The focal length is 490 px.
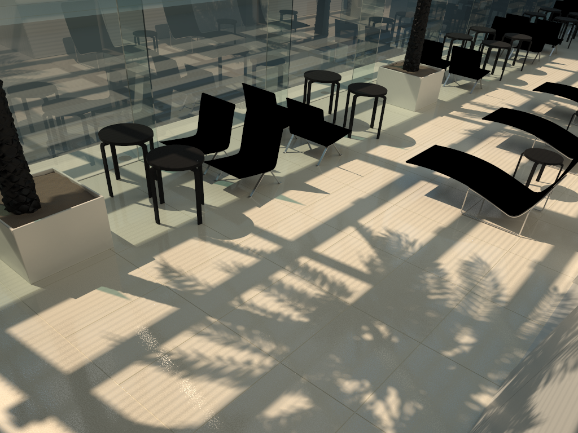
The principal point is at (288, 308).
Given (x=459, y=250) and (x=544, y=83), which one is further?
(x=544, y=83)

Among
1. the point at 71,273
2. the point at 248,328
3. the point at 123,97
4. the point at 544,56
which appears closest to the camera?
the point at 248,328

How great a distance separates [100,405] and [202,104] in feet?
17.1

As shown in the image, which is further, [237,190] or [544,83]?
[544,83]

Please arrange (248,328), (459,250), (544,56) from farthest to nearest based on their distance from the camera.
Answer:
(544,56) > (459,250) > (248,328)

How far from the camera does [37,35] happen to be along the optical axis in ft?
18.5

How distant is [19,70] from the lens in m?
5.65

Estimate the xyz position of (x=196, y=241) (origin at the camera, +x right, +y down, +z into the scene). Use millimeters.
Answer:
(-1105, -802, 5891)

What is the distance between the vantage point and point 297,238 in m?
6.08

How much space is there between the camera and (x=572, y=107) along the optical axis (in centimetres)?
1091

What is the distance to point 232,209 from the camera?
6.52 m

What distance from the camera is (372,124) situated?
910 cm

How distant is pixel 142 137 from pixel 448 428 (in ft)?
16.3

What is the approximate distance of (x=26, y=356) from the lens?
433 centimetres

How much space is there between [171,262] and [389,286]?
245 centimetres

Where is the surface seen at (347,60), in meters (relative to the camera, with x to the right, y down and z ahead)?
(1.24, -5.23, 10.37)

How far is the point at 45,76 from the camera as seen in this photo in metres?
5.90

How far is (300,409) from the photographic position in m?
4.06

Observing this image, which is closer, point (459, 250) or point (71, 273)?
point (71, 273)

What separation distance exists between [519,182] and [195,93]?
16.6 ft

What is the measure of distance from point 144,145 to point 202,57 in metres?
2.28

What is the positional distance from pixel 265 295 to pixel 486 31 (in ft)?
39.1

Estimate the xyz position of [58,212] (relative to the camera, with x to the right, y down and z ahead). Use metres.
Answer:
(-2.36, -0.98, 5.04)
